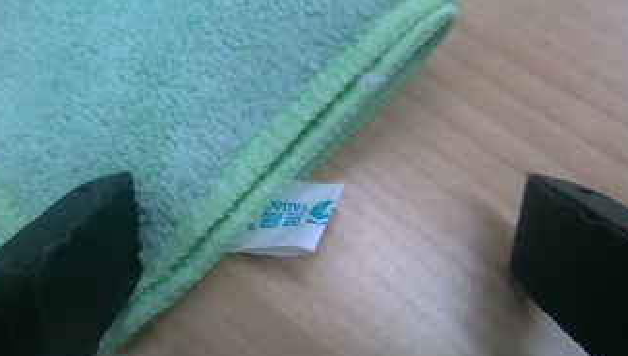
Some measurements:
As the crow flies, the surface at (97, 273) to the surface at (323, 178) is 2.1 inches.
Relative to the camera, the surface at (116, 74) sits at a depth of 3.8 inches.
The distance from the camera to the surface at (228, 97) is 3.6 inches.
